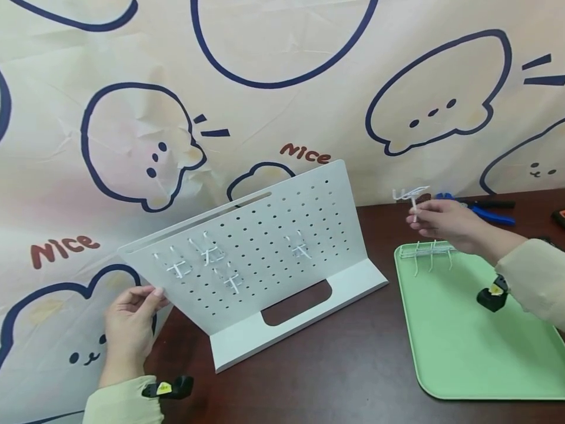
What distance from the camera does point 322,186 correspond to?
0.46 meters

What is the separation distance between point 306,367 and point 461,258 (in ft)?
1.20

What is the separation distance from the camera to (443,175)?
2.038 feet

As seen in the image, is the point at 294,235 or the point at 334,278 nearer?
the point at 294,235

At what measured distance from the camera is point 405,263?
546mm

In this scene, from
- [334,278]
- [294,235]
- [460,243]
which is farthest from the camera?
[334,278]

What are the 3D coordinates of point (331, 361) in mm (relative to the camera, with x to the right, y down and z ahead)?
(81, 274, 457)

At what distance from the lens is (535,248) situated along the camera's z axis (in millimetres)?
287

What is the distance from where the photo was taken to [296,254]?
20.45 inches

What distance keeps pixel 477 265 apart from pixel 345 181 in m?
0.32

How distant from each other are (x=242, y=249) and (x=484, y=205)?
1.812 ft

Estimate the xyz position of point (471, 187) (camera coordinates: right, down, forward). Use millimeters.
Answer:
(452, -66, 617)

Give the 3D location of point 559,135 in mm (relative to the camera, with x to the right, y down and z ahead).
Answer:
(550, -170, 485)

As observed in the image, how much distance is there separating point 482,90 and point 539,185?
316 mm

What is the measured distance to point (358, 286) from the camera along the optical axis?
54.0cm

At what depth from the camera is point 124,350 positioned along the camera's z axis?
41.7cm

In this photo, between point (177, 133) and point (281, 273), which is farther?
point (177, 133)

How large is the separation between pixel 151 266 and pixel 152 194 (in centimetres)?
21.1

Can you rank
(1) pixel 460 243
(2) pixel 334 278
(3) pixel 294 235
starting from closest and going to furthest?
1. (1) pixel 460 243
2. (3) pixel 294 235
3. (2) pixel 334 278

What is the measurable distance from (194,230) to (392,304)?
37.7 cm

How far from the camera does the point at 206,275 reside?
484mm

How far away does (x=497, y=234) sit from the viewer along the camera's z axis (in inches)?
13.02

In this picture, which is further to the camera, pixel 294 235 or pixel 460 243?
pixel 294 235
